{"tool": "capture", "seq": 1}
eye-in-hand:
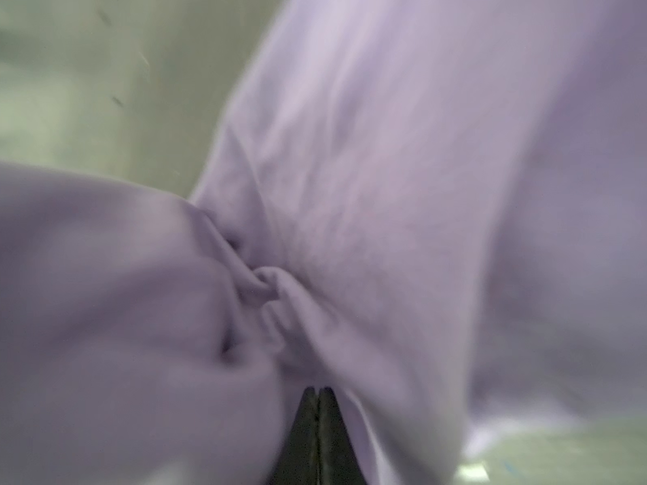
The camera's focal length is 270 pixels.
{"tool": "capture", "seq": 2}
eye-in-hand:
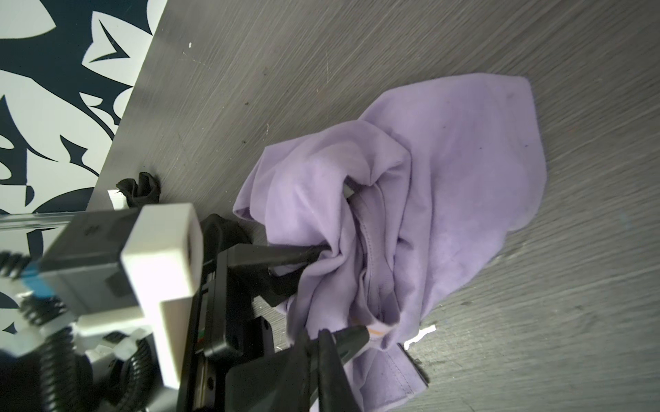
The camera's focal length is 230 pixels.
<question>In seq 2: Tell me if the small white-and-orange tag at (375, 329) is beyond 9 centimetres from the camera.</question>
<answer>yes</answer>
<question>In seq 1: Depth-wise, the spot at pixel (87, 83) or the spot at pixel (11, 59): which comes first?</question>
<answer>the spot at pixel (87, 83)</answer>
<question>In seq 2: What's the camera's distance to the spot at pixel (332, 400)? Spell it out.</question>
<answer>six centimetres</answer>
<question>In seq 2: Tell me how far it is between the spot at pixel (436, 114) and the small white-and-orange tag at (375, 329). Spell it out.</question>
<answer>thirteen centimetres</answer>
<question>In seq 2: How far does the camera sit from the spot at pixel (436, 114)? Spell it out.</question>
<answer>fifteen centimetres</answer>
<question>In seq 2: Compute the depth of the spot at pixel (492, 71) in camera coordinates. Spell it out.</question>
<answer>fifteen centimetres</answer>
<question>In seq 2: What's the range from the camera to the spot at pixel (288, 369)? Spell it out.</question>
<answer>seven centimetres</answer>
